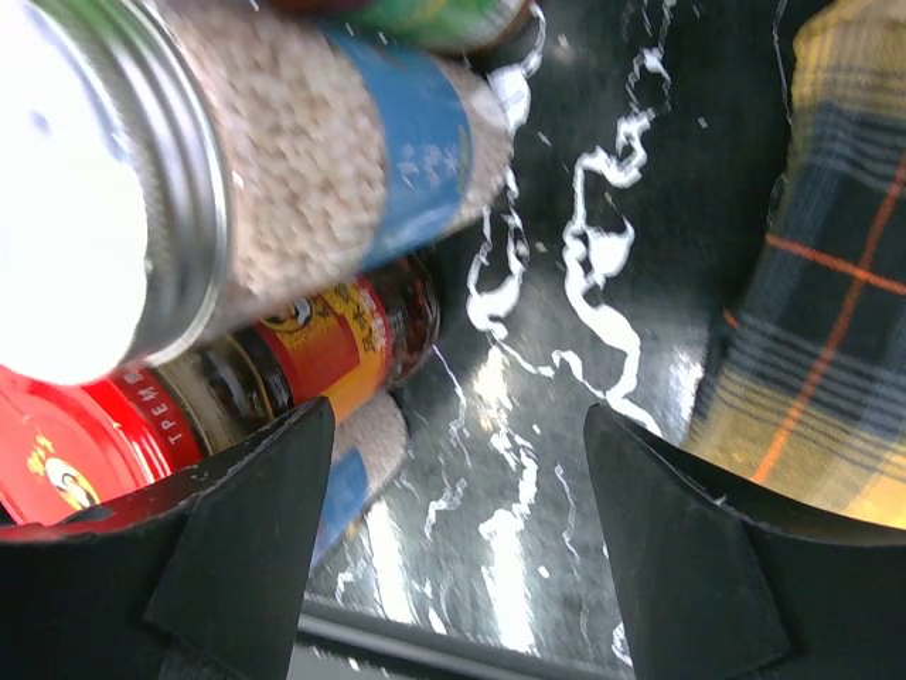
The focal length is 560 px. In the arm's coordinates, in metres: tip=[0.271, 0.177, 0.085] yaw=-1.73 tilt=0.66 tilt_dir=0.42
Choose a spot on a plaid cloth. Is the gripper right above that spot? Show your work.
Plaid cloth: at (800, 410)
Where the gripper would land: (531, 338)
Offset right in the picture ≈ 0.089 m
Offset up in the picture ≈ -0.003 m
Picture right, in the arm's axes = (cos(yaw), sin(yaw)) = (cos(-1.73), sin(-1.73)) = (-0.159, -0.987)
Picture up, in the arm's axes = (-sin(yaw), cos(yaw)) = (0.987, -0.159)
Move = offset right · picture right + offset up · picture up = 0.089 · (-0.159, -0.987) + (-0.003) · (0.987, -0.159) = (-0.017, -0.087) m
New position = tip + move = (0.271, 0.177) + (-0.017, -0.087) = (0.254, 0.090) m
Length of the move = √((-0.017)² + (-0.087)²) = 0.089 m
Lined up (within 0.02 m)? 0.089 ≥ 0.02, so no
